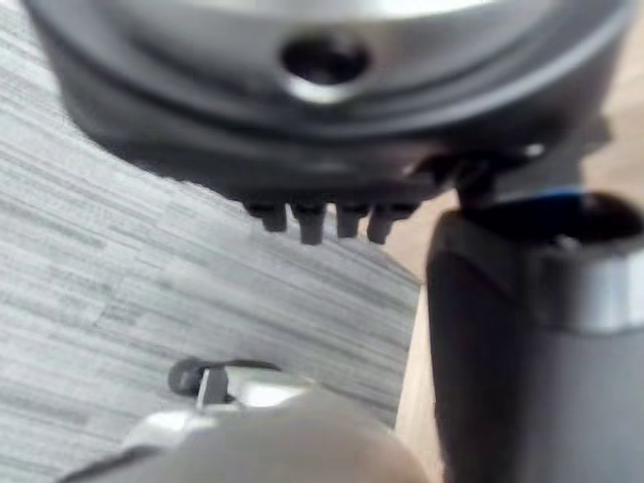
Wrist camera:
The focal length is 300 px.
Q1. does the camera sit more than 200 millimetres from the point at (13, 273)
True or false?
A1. true

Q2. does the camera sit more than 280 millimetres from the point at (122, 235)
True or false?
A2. true

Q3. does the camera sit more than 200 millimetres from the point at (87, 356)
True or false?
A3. true

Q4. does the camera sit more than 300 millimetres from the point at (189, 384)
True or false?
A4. true

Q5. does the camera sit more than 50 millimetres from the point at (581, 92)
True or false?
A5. true

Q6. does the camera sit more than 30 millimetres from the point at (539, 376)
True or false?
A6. true

